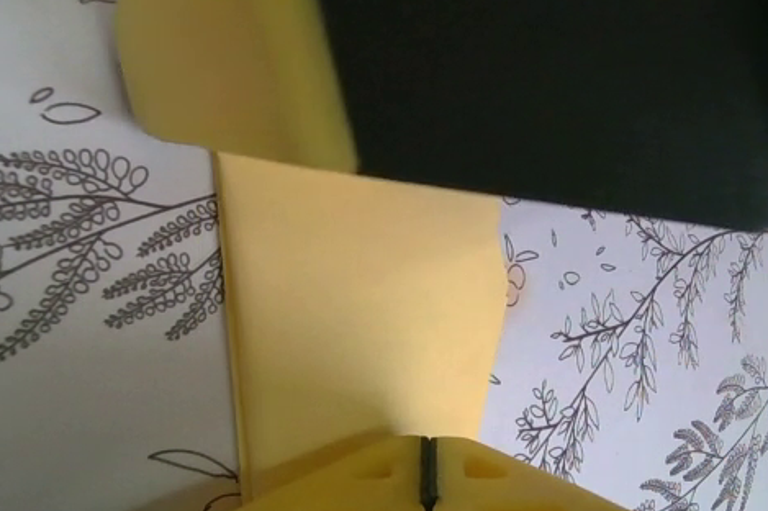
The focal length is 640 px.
1. What's the distance from the claw tips to the paper located at [362, 318] (centimetres)?
about 2.4 cm
